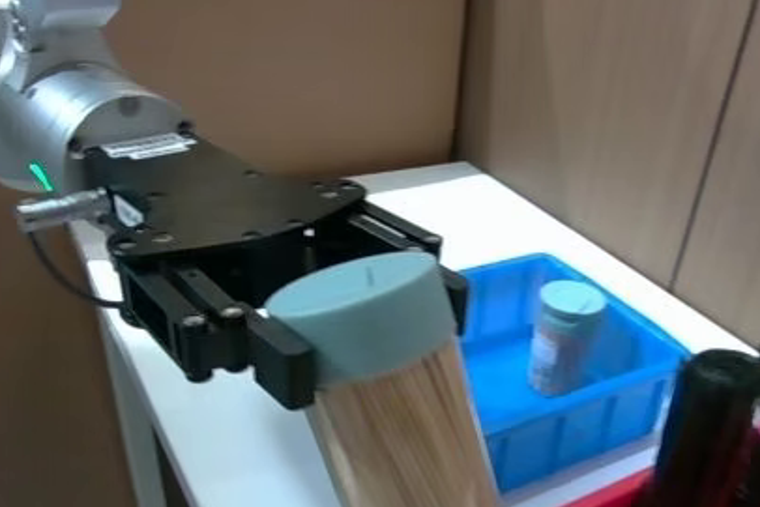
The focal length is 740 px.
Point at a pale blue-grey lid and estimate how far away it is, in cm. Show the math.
Location: (373, 315)
Edges: (304, 336), (445, 293)
Size in pixels = sqrt((445 - 304)^2 + (336 - 293)^2) = 147 px
Actual size ≈ 3.8 cm
Depth = focal length * actual size / size in pixels = 740 * 3.8 / 147 = 19.1 cm
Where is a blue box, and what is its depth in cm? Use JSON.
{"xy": [536, 433], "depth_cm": 47.2}
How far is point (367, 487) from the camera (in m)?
0.199
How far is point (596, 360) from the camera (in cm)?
59.2
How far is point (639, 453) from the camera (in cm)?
54.0
